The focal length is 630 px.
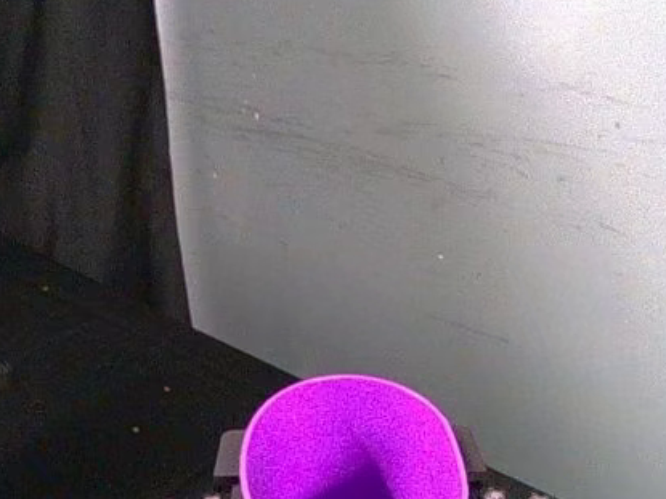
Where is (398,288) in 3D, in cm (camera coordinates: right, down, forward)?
(9.2, 5.4, 90.3)

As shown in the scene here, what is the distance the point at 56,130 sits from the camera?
947 millimetres

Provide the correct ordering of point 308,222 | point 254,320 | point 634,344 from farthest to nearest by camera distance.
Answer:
point 254,320, point 308,222, point 634,344

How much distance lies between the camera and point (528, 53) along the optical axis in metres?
0.707

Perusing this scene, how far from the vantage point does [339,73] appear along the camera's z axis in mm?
847

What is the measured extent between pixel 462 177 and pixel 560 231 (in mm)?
133

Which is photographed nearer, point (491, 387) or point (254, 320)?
point (491, 387)

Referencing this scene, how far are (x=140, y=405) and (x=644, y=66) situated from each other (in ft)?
1.968

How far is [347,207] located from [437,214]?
0.139 meters

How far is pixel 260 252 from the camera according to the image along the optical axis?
40.73 inches

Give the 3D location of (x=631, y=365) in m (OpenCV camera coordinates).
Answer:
(0.345, 0.133, 0.753)

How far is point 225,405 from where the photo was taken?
590 mm

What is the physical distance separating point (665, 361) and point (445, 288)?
26.8 centimetres

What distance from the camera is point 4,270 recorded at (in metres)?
0.818

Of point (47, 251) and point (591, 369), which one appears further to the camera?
point (47, 251)

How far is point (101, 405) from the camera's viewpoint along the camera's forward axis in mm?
580

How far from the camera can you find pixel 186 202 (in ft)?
3.598

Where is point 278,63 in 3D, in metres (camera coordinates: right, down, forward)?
(-0.079, -0.269, 0.898)

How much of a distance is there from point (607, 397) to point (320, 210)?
448 millimetres

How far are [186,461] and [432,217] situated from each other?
1.500ft

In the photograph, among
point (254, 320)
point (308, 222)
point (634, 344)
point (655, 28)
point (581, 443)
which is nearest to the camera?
point (655, 28)

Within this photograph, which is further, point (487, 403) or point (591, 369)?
point (487, 403)

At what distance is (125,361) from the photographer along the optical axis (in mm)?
642
